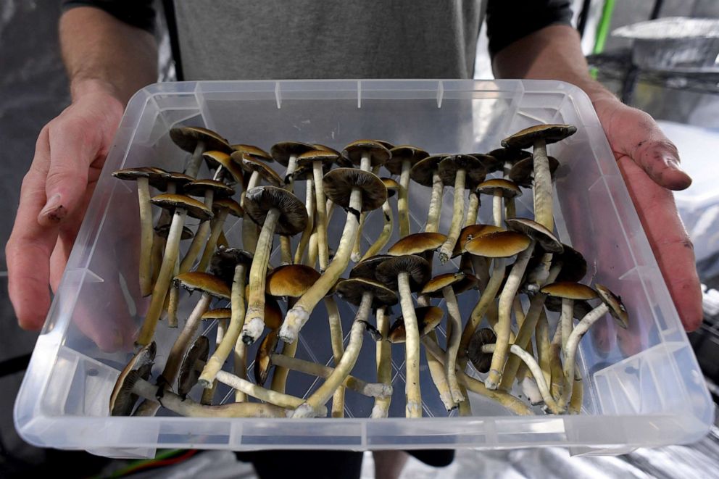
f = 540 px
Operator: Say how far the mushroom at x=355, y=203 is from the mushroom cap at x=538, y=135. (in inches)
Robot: around 5.3 inches
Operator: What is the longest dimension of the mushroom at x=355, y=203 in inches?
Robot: around 5.1 inches
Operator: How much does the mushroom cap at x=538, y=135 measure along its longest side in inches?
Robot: around 2.1 inches
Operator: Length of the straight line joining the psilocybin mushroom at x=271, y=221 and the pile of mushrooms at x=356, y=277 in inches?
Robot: around 2.9 inches
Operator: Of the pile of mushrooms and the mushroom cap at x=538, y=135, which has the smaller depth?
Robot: the pile of mushrooms
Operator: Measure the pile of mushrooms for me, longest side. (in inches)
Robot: around 12.2 inches
